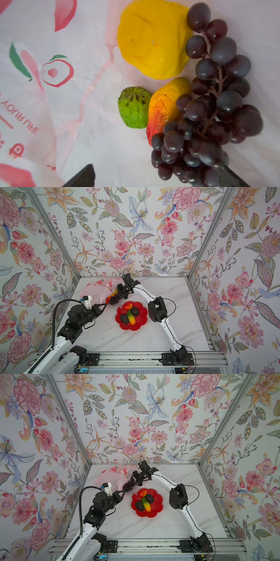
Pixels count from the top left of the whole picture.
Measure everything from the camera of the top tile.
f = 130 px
Gripper-view vertical move to the loose grapes @ (219, 109): up
the loose grapes @ (219, 109) offset from gripper (L/R): right by 2.3 inches
the loose grapes @ (219, 109) axial distance ahead of gripper: 1.3 inches
